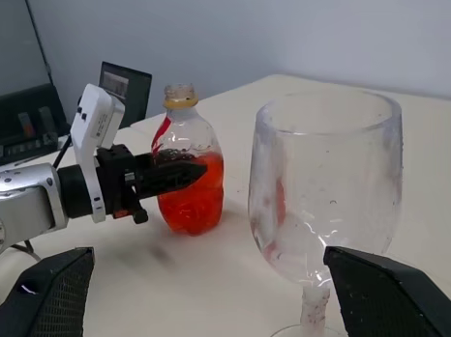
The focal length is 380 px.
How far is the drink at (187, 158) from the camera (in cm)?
37.0
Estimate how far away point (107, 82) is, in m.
0.919
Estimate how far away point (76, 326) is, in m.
0.088
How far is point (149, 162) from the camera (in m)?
0.356
